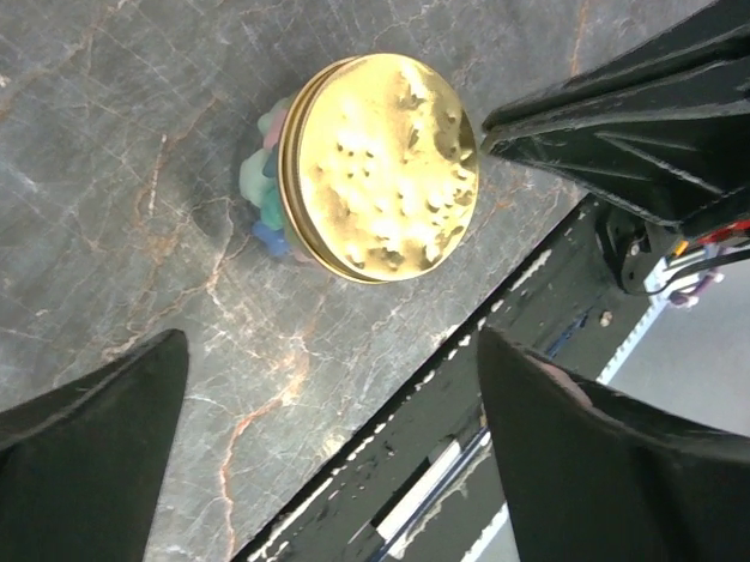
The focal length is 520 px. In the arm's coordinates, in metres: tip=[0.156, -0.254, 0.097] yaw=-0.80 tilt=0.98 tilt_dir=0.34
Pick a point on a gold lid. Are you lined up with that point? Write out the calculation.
Gold lid: at (379, 163)
Going straight down, the gripper lands at: (221, 313)
Gap right in the picture ≈ 0.035 m
Gap up in the picture ≈ 0.057 m
Picture right, in the arm's axes = (cos(yaw), sin(yaw)) = (cos(-0.80), sin(-0.80)) = (0.697, -0.717)
Picture up, in the arm's axes = (-sin(yaw), cos(yaw)) = (0.717, 0.697)
Move = gap right × picture right + gap up × picture up = 0.035 × (0.697, -0.717) + 0.057 × (0.717, 0.697) = (0.065, 0.015) m
New position = tip + move = (0.156, -0.254) + (0.065, 0.015) = (0.221, -0.239) m
Distance to move = √(0.065² + 0.015²) = 0.067 m
Lined up (within 0.02 m)? 0.067 ≥ 0.02, so no
